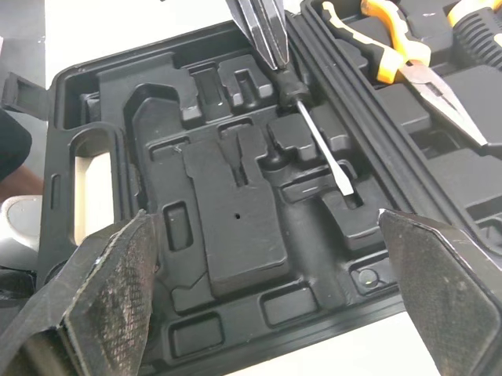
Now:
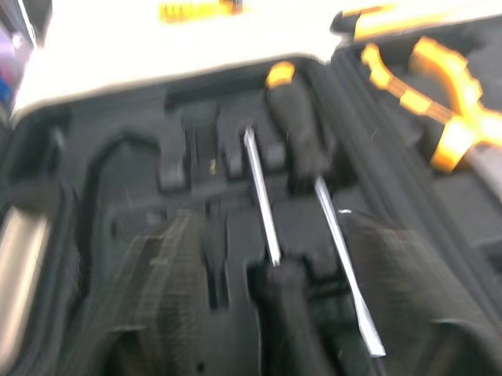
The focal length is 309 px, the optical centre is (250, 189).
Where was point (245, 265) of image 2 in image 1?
[256, 159]
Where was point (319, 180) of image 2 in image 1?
[299, 102]
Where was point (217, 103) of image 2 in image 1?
[215, 58]
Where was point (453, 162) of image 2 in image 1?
[391, 78]
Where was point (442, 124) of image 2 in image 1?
[381, 52]
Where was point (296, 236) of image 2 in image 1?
[287, 138]
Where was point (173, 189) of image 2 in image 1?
[193, 120]
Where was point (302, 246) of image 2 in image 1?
[292, 143]
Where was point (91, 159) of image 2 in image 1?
[124, 108]
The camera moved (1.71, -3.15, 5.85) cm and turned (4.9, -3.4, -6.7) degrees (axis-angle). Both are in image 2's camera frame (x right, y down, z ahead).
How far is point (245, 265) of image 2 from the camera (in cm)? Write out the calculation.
Same point in image 1: (256, 159)
Lens distortion: small
With the camera's turn undone = (256, 159) rotated by (-4.9, 3.4, 6.7) degrees = (276, 187)
Shift in y = 187 - 265 = -78 px
Pixels from centre = 187 - 189 = -2 px
Depth = (focal length · move down - pixels from centre · move ahead) / shift = (309 · (-3.15) - (-2) · 5.85) / (-78) = (-973.35 - (-11.7)) / (-78) = -961.65 / (-78) = 12.3 cm
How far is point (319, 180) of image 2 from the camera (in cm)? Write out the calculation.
Same point in image 1: (299, 102)
Lens distortion: small
With the camera's turn undone = (299, 102) rotated by (-4.9, 3.4, 6.7) degrees = (325, 136)
Shift in y = 136 - 180 = -44 px
Pixels from centre = 136 - 189 = -53 px
Depth = (focal length · move down - pixels from centre · move ahead) / shift = (309 · (-3.15) - (-53) · 5.85) / (-44) = (-973.35 - (-310.05)) / (-44) = -663.3 / (-44) = 15.1 cm
